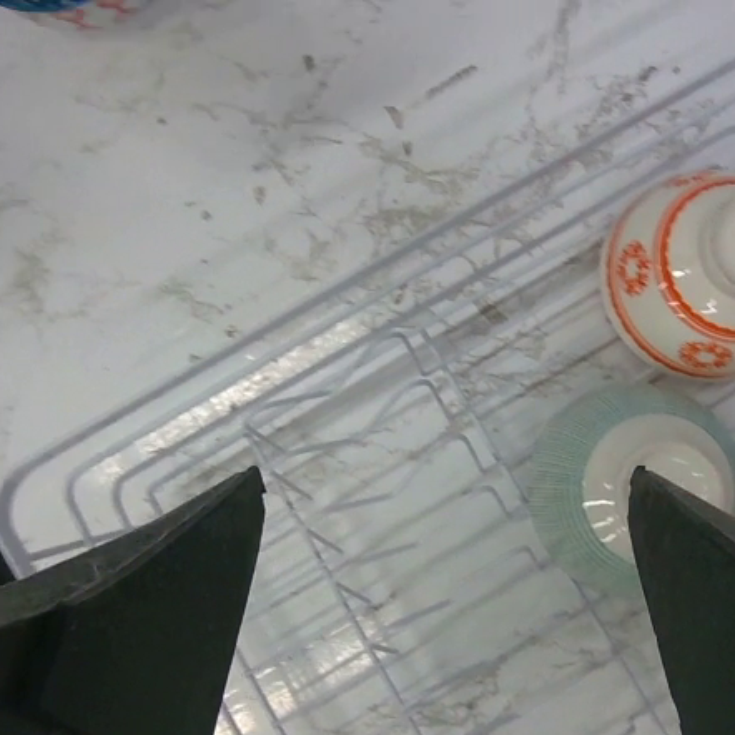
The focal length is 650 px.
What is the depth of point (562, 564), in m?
0.326
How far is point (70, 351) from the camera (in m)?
0.371
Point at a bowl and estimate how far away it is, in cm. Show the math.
Position in the image: (705, 261)
Endpoints: (691, 175), (724, 376)
Span in the image = sqrt((724 - 691)**2 + (376 - 175)**2) = 204 px
Actual span ~ 10.1 cm
Distance = focal length * actual span / span in the image = 650 * 10.1 / 204 = 32.2 cm
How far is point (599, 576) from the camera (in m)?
0.309
